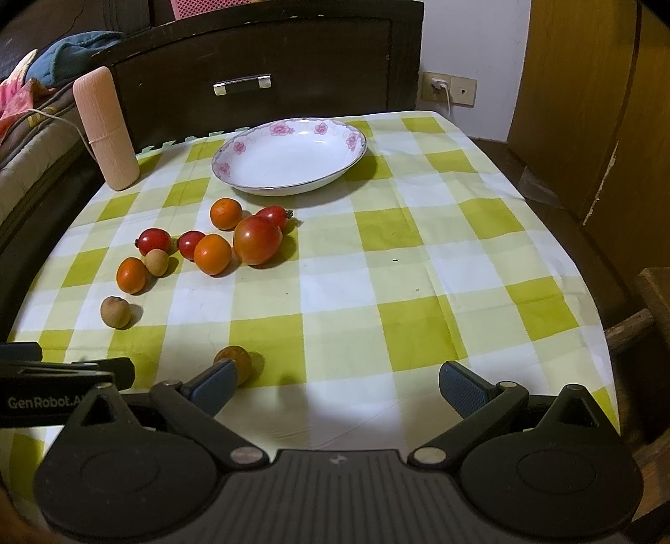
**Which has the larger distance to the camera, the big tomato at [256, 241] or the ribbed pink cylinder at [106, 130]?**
ribbed pink cylinder

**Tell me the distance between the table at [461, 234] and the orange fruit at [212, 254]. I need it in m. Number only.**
0.225

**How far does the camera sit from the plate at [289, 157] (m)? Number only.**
0.367

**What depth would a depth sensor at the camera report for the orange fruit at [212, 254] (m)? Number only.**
0.243

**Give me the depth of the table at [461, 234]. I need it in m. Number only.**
0.278

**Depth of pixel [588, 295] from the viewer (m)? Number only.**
0.234

